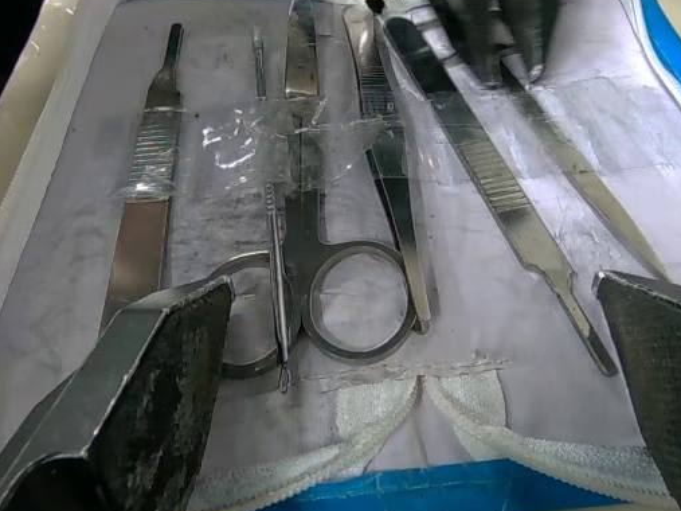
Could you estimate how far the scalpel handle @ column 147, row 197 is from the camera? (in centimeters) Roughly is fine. Along the camera's viewing axis, the scalpel handle @ column 147, row 197 is 12 cm out.
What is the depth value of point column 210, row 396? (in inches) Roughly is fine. The distance from the camera to point column 210, row 396 is 3 in.
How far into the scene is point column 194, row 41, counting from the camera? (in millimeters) The camera is separated from point column 194, row 41 by 160 mm.
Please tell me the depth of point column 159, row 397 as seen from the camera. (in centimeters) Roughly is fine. Point column 159, row 397 is at a depth of 7 cm.
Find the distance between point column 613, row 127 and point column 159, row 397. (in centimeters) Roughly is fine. The straight-line distance between point column 613, row 127 and point column 159, row 397 is 12 cm.
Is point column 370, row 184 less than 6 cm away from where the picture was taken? no
